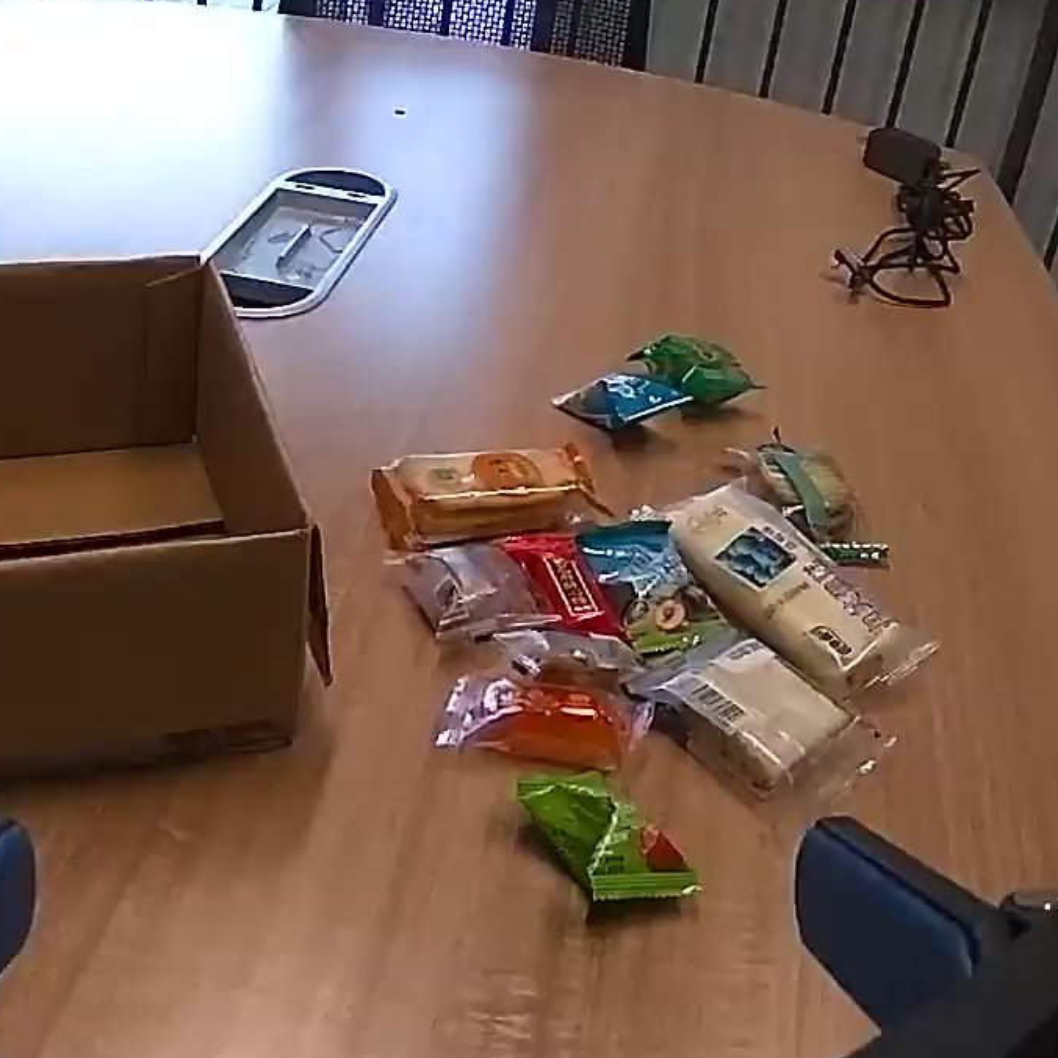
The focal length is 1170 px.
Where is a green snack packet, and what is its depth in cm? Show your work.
Position in the image: (705, 367)
Edges: (656, 338), (741, 397)
Size in the image = sqrt((741 - 656)^2 + (397 - 338)^2) = 103 px
True size: about 5.8 cm
Distance from the camera = focal length * true size / size in the image = 1170 * 5.8 / 103 = 65.9 cm
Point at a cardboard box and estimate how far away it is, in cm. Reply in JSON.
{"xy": [8, 614], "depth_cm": 33.9}
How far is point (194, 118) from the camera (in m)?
0.945
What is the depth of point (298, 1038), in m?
0.329
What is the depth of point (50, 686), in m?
0.361
